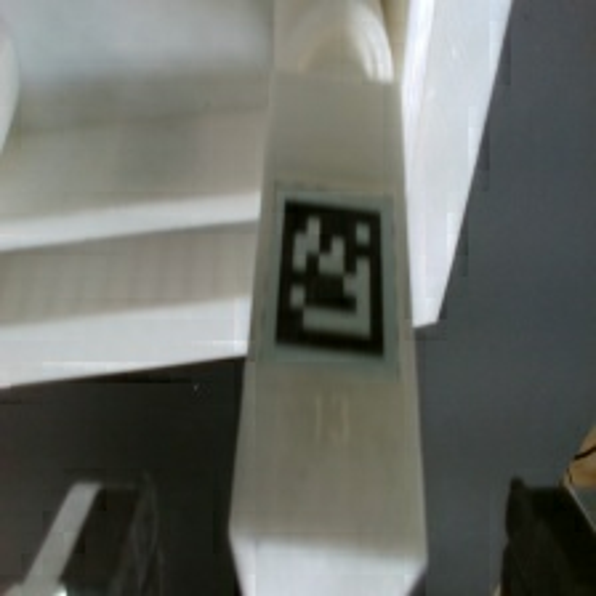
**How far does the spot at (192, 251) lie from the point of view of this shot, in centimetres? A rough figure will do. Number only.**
16

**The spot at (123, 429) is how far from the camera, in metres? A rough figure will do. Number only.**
0.24

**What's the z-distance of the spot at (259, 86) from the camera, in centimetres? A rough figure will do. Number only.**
15

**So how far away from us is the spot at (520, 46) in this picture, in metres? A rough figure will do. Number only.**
0.15

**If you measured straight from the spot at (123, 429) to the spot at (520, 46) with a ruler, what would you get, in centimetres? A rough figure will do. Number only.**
22

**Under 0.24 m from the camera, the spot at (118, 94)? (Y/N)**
Y

